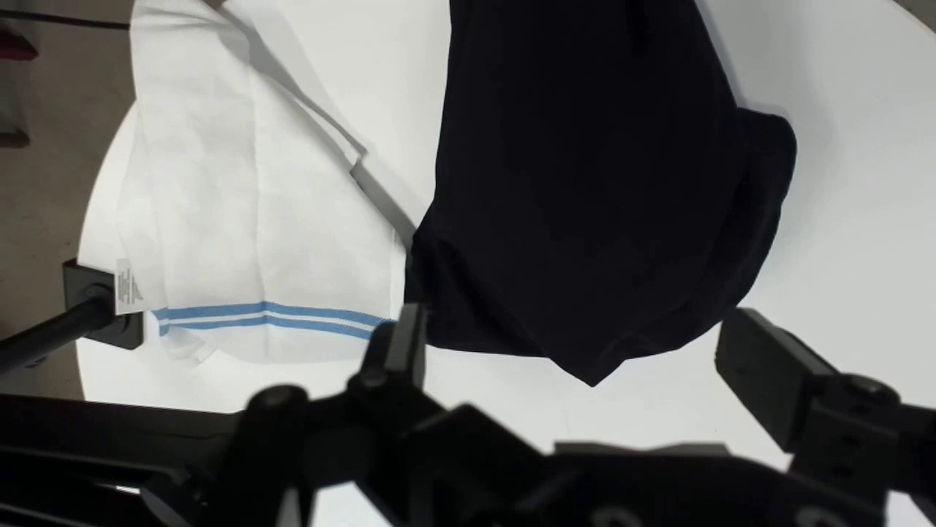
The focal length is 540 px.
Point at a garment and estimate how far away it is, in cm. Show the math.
Position in the image: (596, 231)
Edge pixels: (437, 159), (779, 214)
Apparent size = sqrt((779 - 437)^2 + (214 - 159)^2) = 346 px
Real size ≈ 22.7 cm
Distance from the camera = focal length * real size / apparent size = 540 * 22.7 / 346 = 35.4 cm
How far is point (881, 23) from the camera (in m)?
0.341
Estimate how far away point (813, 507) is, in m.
0.074
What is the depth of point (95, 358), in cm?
57.3
